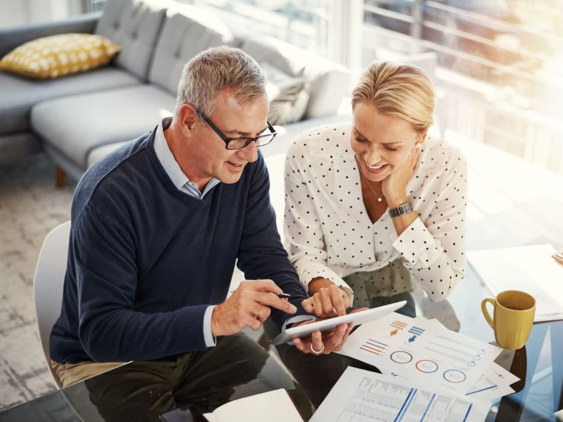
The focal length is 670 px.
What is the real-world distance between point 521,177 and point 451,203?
1.86 m

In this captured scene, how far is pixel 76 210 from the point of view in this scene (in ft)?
4.67

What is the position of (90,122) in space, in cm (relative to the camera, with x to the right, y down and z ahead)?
(-96, -45, 337)

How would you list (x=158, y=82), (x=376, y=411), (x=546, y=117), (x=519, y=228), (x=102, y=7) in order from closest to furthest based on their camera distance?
1. (x=376, y=411)
2. (x=519, y=228)
3. (x=546, y=117)
4. (x=158, y=82)
5. (x=102, y=7)

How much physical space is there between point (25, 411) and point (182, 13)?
9.59 ft

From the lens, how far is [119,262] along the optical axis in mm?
1379

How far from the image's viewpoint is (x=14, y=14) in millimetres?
5284

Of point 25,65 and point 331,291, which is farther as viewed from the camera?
point 25,65

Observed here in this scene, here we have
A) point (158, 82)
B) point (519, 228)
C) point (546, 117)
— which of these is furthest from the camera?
point (158, 82)

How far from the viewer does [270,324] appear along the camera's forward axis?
149cm

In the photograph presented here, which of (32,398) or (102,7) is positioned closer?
(32,398)

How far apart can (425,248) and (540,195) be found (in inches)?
71.9

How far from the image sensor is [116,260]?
54.1 inches

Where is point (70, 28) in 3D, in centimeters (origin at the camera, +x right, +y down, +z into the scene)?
(-136, -118, 432)

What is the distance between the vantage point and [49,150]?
3.67 meters

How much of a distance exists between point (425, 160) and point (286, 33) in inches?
115

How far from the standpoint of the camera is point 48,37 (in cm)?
410

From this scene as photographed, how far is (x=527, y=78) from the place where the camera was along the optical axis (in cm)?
326

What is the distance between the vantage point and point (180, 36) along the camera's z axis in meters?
3.68

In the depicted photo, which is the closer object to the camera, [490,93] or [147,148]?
[147,148]

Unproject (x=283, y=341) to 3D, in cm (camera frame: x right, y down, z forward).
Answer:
(0, 25, 129)

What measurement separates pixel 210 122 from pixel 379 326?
0.56 metres

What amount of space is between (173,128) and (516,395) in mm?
877
